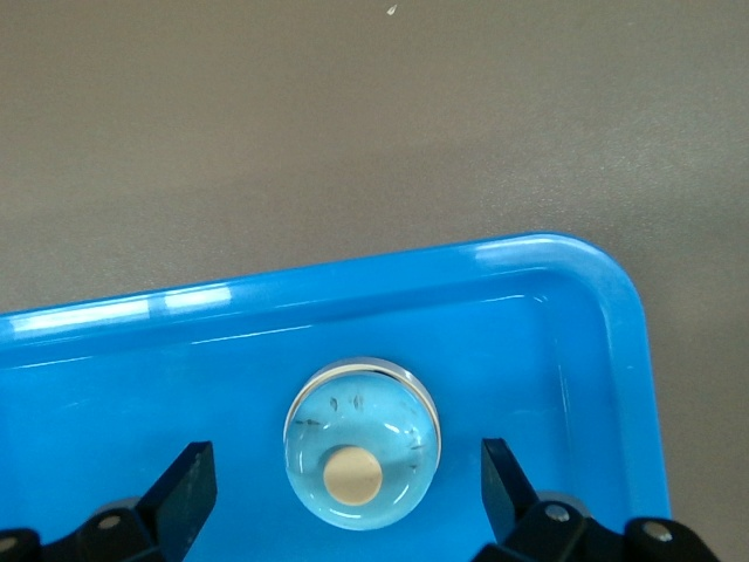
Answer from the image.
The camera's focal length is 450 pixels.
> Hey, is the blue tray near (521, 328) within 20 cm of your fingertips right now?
yes
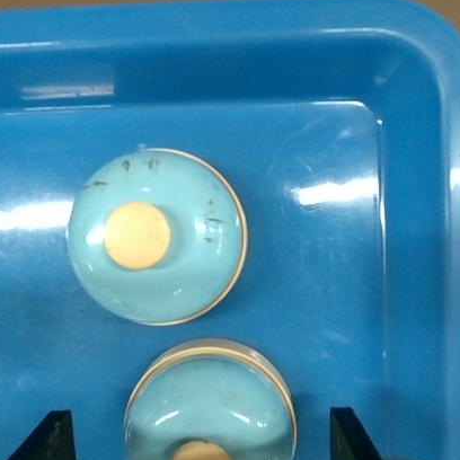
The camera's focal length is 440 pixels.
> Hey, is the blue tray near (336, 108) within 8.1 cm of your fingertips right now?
no
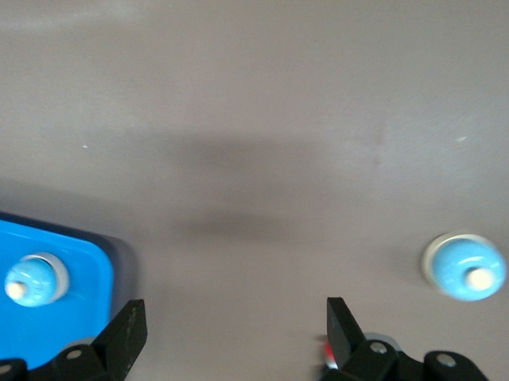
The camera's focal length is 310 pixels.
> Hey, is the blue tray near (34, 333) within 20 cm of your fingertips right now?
no
